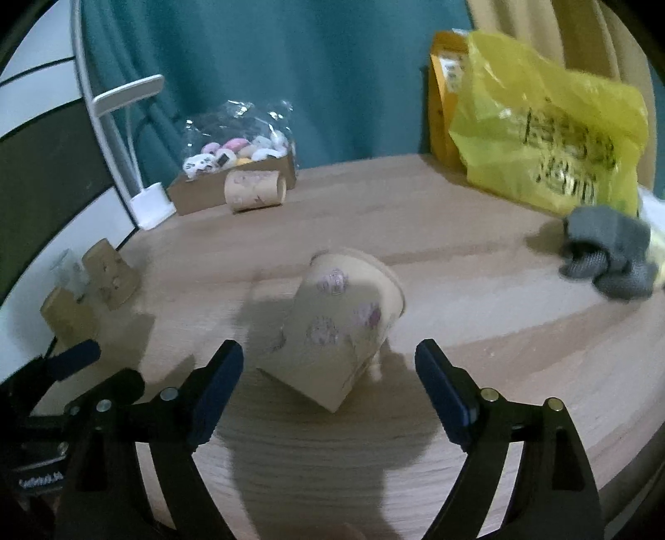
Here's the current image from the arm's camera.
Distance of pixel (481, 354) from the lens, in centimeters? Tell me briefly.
The distance from the camera to pixel (481, 354) is 15.0 centimeters.

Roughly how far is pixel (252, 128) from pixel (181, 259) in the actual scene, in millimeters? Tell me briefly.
The distance separating pixel (252, 128) and pixel (181, 259) is roughly 273 millimeters.

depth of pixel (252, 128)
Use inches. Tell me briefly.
Pixel (252, 128) appears at a camera distance of 16.1 inches.

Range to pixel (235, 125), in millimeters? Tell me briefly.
Pixel (235, 125) lies at roughly 400 millimeters from the camera.

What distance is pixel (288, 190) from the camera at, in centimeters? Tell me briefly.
The distance between the lens and pixel (288, 190) is 43.0 centimeters.

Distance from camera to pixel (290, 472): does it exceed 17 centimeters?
no

